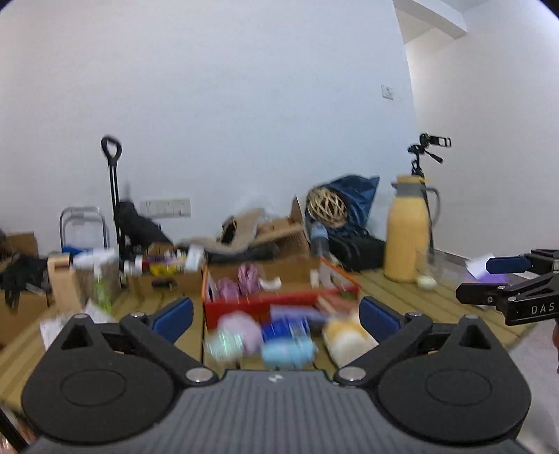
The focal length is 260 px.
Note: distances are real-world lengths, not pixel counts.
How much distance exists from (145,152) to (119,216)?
0.38m

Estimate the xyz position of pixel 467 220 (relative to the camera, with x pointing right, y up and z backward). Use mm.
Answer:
(1745, 131, -1925)

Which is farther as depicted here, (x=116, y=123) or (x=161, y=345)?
(x=116, y=123)

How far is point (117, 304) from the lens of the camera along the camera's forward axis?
1.860 ft

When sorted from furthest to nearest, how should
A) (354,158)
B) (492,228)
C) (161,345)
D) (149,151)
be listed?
(492,228), (354,158), (149,151), (161,345)

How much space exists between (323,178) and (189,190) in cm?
67.5

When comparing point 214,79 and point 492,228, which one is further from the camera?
point 492,228

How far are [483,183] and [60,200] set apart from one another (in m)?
3.02

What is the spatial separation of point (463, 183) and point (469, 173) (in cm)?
12.2

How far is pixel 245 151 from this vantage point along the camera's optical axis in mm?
1207

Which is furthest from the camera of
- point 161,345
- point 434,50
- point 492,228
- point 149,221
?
point 434,50

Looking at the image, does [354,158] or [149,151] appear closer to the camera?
[149,151]

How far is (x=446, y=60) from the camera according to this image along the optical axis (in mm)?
1806

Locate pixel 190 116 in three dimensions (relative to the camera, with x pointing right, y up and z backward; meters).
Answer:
(-0.415, 0.570, -1.116)

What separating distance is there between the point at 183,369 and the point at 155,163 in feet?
4.11

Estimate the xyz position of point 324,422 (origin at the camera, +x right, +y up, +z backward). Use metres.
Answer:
(0.010, -0.038, -0.042)

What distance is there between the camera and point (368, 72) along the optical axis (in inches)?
50.28

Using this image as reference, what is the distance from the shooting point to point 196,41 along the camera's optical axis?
1.04m

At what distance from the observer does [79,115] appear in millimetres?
956

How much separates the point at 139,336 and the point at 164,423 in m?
0.04

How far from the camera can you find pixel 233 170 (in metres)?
1.21

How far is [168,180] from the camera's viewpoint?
1.15m

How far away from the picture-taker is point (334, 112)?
127.1 centimetres
